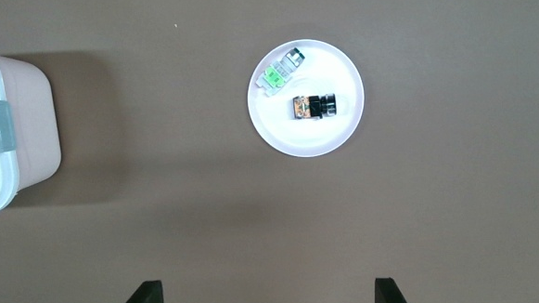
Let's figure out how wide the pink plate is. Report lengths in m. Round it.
0.19 m
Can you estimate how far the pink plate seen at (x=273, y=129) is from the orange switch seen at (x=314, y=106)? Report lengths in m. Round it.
0.08 m
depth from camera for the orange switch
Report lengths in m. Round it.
0.57 m
